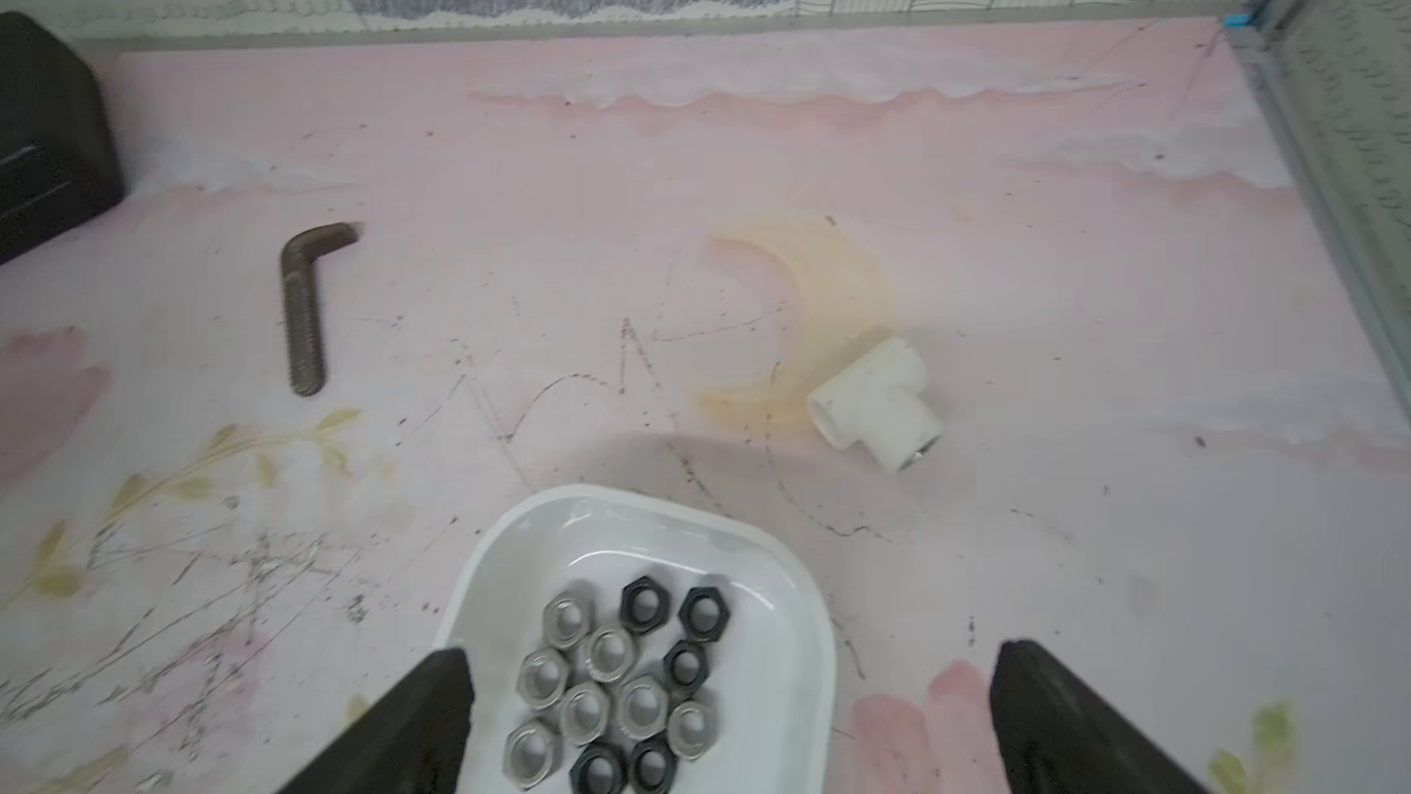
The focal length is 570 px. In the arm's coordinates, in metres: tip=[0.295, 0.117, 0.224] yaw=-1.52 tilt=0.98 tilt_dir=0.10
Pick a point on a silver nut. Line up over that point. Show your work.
Silver nut: pixel (534, 744)
Going straight down, the gripper lands at: (755, 695)
Error right in the picture ≈ -0.108 m
Error up in the picture ≈ -0.021 m
Picture right, in the arm's axes = (cos(yaw), sin(yaw)) = (cos(-1.52), sin(-1.52)) = (0.051, -0.999)
Picture up, in the arm's axes = (-sin(yaw), cos(yaw)) = (0.999, 0.051)
Move = error right × picture right + error up × picture up = -0.108 × (0.051, -0.999) + (-0.021) × (0.999, 0.051) = (-0.026, 0.107) m
Target = tip + move = (0.295, 0.117) + (-0.026, 0.107) = (0.269, 0.224) m
Length of the move = √((-0.026)² + 0.107²) = 0.110 m
Already lined up (within 0.02 m)? 0.110 ≥ 0.02, so no
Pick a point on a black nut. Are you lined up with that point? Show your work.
Black nut: pixel (702, 613)
Going straight down, the gripper lands at: (755, 695)
Error right in the picture ≈ -0.026 m
Error up in the picture ≈ 0.034 m
Picture right, in the arm's axes = (cos(yaw), sin(yaw)) = (cos(-1.52), sin(-1.52)) = (0.051, -0.999)
Picture up, in the arm's axes = (-sin(yaw), cos(yaw)) = (0.999, 0.051)
Move = error right × picture right + error up × picture up = -0.026 × (0.051, -0.999) + 0.034 × (0.999, 0.051) = (0.033, 0.028) m
Target = tip + move = (0.295, 0.117) + (0.033, 0.028) = (0.328, 0.145) m
Length of the move = √(0.033² + 0.028²) = 0.043 m
Lined up (within 0.02 m)? 0.043 ≥ 0.02, so no
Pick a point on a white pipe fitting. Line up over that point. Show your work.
White pipe fitting: pixel (877, 402)
Going straight down, the gripper lands at: (755, 695)
Error right in the picture ≈ 0.076 m
Error up in the picture ≈ 0.143 m
Picture right, in the arm's axes = (cos(yaw), sin(yaw)) = (cos(-1.52), sin(-1.52)) = (0.051, -0.999)
Picture up, in the arm's axes = (-sin(yaw), cos(yaw)) = (0.999, 0.051)
Move = error right × picture right + error up × picture up = 0.076 × (0.051, -0.999) + 0.143 × (0.999, 0.051) = (0.147, -0.069) m
Target = tip + move = (0.295, 0.117) + (0.147, -0.069) = (0.442, 0.048) m
Length of the move = √(0.147² + (-0.069)²) = 0.162 m
Already lined up (within 0.02 m)? 0.162 ≥ 0.02, so no
